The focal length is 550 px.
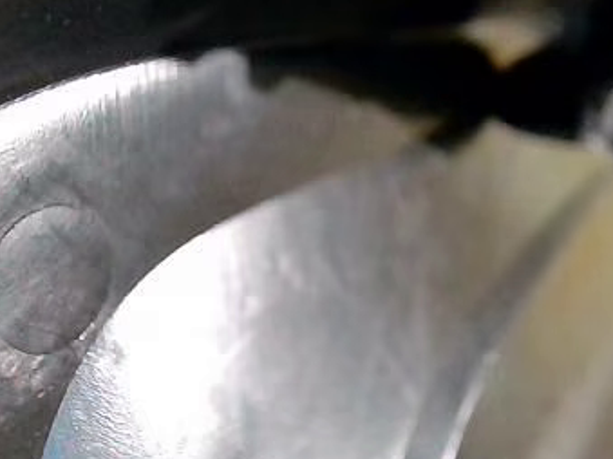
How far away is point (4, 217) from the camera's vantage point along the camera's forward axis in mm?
52

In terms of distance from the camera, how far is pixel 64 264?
0.057 metres

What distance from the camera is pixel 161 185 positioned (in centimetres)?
6.1

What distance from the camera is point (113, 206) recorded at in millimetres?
58

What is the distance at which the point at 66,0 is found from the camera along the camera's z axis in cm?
4.9

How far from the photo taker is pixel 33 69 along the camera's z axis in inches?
1.95

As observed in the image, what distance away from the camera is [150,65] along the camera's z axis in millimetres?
55

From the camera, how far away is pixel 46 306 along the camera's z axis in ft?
0.185
